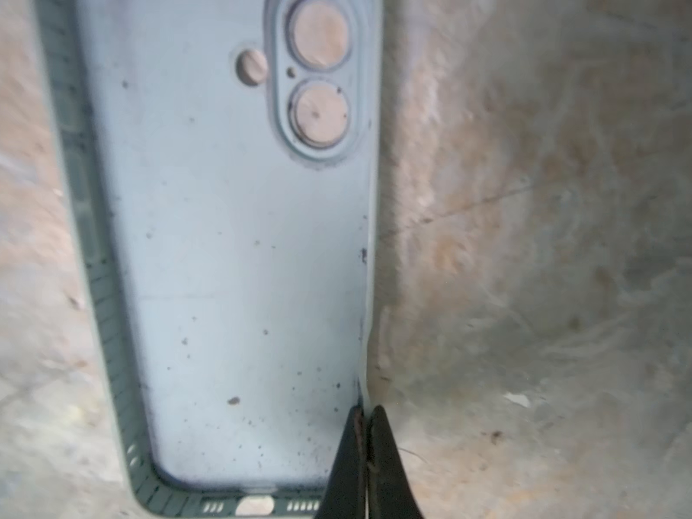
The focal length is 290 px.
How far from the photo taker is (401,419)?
105 mm

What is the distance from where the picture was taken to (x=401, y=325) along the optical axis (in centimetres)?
9.6

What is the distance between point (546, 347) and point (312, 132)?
0.340ft

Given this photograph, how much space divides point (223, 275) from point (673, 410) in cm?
17.8

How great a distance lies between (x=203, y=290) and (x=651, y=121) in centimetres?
14.4

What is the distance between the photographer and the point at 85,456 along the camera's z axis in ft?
0.344

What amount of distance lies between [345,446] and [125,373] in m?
0.071

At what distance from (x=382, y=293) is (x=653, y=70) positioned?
10.0 centimetres

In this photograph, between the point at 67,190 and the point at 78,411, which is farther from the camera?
the point at 78,411

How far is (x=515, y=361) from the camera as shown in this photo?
101 millimetres

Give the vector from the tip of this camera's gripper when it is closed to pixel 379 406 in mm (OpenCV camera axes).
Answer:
(5, -6, -4)

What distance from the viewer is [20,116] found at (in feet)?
0.257

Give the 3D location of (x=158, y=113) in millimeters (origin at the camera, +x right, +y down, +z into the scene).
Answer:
(-48, -35, 78)

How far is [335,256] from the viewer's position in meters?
0.088

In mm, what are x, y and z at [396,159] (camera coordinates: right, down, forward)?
(15, -27, 83)

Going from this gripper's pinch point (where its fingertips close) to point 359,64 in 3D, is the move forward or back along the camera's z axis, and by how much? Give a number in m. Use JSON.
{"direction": "back", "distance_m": 0.019}

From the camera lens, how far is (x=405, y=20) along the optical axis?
0.243 ft

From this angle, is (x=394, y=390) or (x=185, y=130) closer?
(x=185, y=130)

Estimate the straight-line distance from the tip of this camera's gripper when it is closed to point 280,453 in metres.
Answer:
0.034

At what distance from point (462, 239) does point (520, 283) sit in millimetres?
26

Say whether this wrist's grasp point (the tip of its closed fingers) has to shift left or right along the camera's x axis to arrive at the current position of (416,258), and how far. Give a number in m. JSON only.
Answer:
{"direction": "right", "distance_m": 0.017}

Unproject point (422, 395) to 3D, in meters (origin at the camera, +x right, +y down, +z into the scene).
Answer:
(0.028, 0.045, 0.103)

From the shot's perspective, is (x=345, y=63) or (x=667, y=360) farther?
(x=667, y=360)

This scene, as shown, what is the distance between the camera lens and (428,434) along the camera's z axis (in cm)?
10.8

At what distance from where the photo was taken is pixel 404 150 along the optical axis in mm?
82
